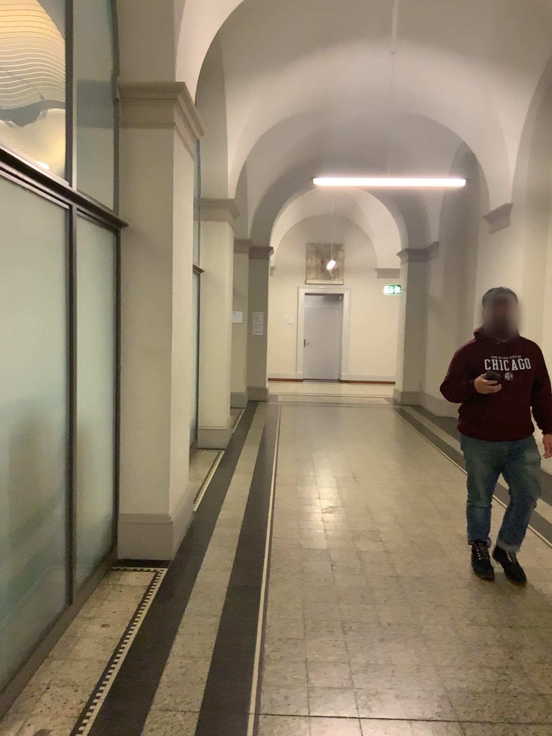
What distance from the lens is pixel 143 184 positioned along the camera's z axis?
12.8 ft

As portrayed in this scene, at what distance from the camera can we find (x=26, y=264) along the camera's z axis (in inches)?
100

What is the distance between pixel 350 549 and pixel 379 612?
90cm

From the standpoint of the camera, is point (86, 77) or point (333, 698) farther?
point (86, 77)

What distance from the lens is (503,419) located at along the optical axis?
3762 mm

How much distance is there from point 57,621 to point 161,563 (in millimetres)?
889

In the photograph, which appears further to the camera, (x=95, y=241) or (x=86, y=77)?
(x=95, y=241)

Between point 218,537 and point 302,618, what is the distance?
1272mm

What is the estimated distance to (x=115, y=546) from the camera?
13.3 feet

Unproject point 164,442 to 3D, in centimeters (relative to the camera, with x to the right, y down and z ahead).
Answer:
(-73, 55, 403)

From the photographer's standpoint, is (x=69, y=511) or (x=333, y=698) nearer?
(x=333, y=698)

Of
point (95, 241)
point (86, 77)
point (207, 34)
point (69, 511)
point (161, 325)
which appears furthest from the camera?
point (207, 34)

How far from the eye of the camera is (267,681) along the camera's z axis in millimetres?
2652

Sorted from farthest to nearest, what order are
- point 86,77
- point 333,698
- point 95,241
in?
1. point 95,241
2. point 86,77
3. point 333,698

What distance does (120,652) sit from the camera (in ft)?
9.31

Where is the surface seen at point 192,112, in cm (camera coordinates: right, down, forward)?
(-59, -178, 440)

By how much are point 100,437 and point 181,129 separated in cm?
212

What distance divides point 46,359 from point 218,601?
5.41 ft

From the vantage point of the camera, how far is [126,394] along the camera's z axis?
3.99 metres

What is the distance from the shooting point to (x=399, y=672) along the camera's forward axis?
2750mm

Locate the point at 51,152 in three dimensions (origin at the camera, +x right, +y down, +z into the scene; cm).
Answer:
(-103, -96, 283)

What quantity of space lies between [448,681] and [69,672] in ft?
5.47

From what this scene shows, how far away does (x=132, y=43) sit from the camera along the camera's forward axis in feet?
12.2
